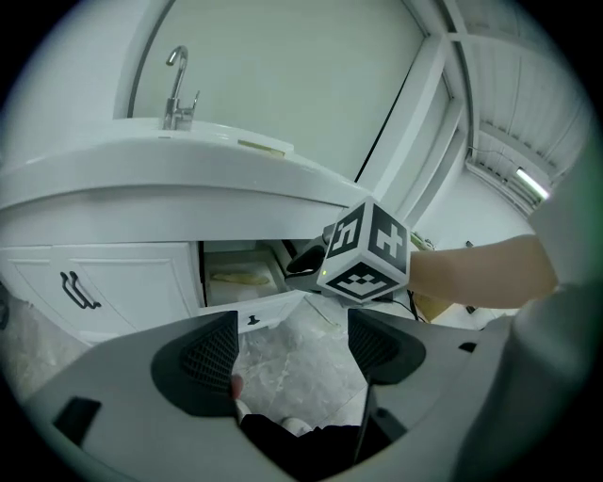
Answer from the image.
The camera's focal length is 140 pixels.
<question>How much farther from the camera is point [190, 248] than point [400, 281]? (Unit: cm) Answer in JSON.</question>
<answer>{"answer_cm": 9}</answer>
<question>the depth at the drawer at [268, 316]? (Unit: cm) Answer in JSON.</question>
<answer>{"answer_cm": 41}</answer>
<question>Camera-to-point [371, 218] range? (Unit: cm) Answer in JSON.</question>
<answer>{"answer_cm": 11}</answer>
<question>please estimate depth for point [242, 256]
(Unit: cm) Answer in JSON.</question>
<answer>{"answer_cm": 51}</answer>
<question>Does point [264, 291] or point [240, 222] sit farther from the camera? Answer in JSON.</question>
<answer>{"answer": "point [264, 291]"}</answer>
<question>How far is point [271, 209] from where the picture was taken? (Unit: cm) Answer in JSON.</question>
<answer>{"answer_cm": 22}</answer>
